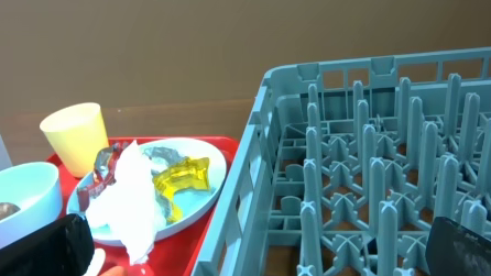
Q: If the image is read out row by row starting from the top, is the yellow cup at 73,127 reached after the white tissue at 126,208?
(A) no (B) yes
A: (A) no
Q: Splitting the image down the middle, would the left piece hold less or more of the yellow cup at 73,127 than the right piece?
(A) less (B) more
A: (B) more
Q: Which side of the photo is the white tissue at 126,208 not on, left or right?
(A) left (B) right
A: (B) right
